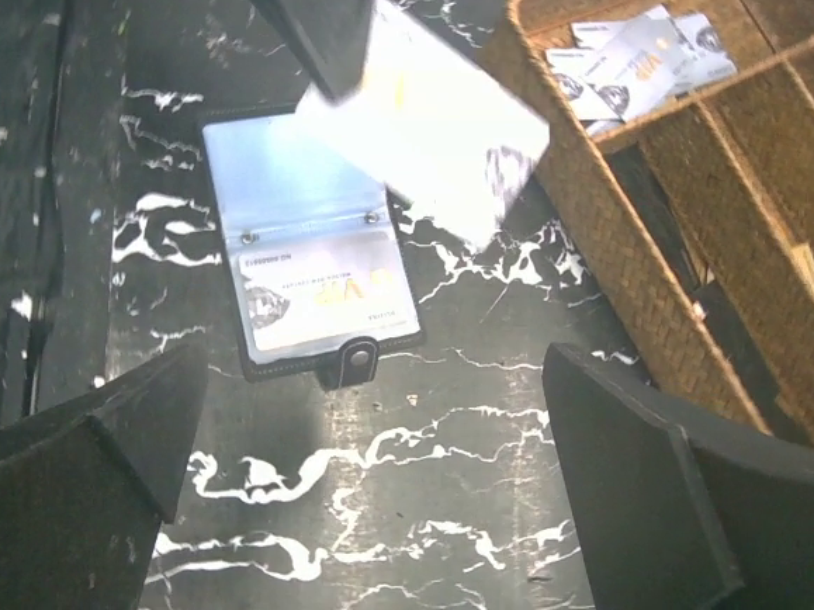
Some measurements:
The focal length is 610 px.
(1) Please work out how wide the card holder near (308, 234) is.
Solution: 9.9 centimetres
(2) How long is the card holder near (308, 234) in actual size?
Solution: 16.7 centimetres
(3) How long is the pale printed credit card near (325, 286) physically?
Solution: 9.2 centimetres
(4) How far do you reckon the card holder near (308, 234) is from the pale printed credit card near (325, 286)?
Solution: 3.1 centimetres
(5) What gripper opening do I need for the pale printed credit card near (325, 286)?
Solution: 5.6 centimetres
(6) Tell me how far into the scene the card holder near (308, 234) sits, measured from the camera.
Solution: 34.4 centimetres
